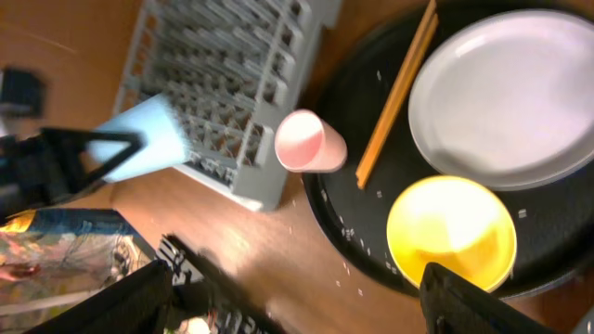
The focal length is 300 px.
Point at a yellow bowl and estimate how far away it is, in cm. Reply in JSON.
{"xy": [450, 223], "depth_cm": 34.5}
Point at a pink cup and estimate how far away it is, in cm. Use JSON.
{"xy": [310, 145], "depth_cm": 42.8}
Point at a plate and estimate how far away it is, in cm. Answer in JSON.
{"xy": [502, 102], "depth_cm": 33.4}
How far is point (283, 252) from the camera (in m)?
0.487
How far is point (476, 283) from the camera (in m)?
0.304
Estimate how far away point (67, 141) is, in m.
0.269
